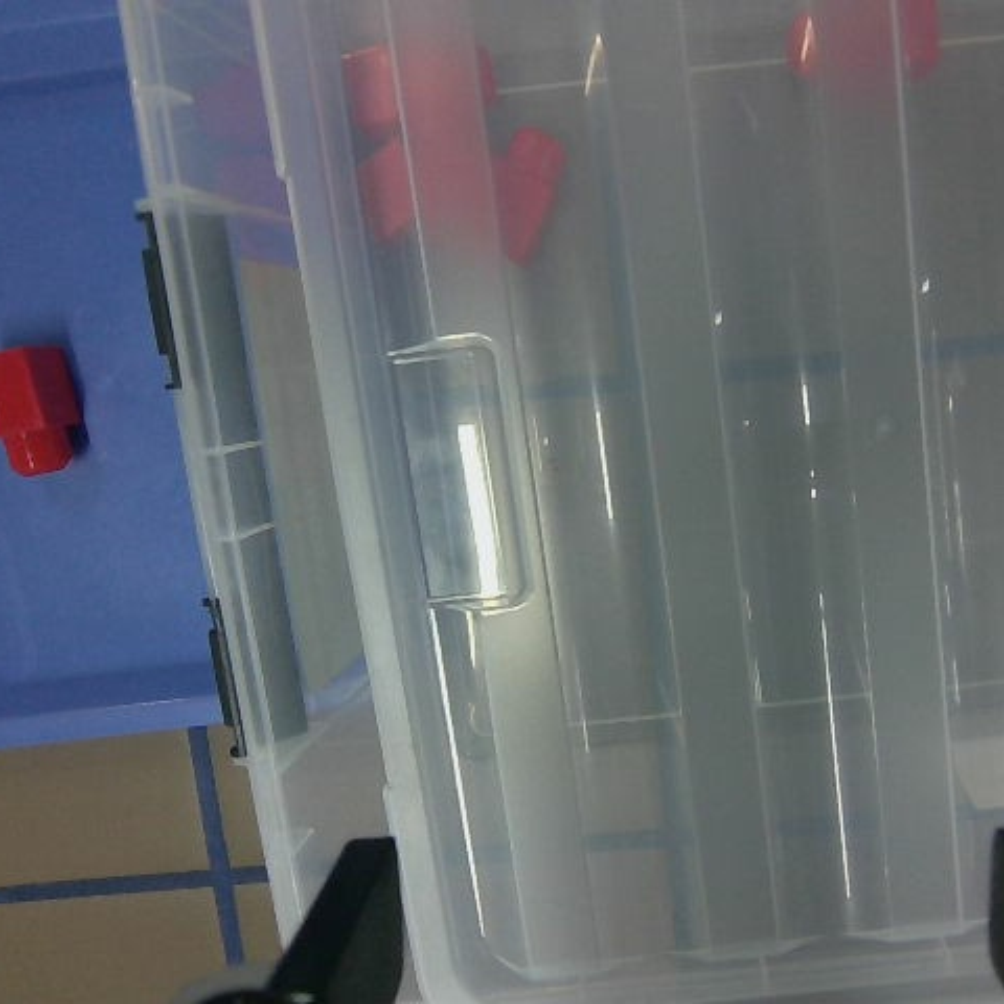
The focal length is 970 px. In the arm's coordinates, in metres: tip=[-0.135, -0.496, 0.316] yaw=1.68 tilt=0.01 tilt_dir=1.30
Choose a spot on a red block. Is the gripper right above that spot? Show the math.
Red block: at (19, 388)
Spot straight below the gripper: (639, 550)
Error right in the picture ≈ -0.276 m
Error up in the picture ≈ 0.086 m
Picture right, in the arm's axes = (cos(yaw), sin(yaw)) = (cos(1.68), sin(1.68)) = (-0.109, 0.994)
Picture up, in the arm's axes = (-sin(yaw), cos(yaw)) = (-0.994, -0.109)
Move = error right × picture right + error up × picture up = -0.276 × (-0.109, 0.994) + 0.086 × (-0.994, -0.109) = (-0.055, -0.284) m
New position = tip + move = (-0.135, -0.496) + (-0.055, -0.284) = (-0.190, -0.780) m
Distance to move = √((-0.055)² + (-0.284)²) = 0.289 m
Lined up (within 0.02 m)? 0.289 ≥ 0.02, so no
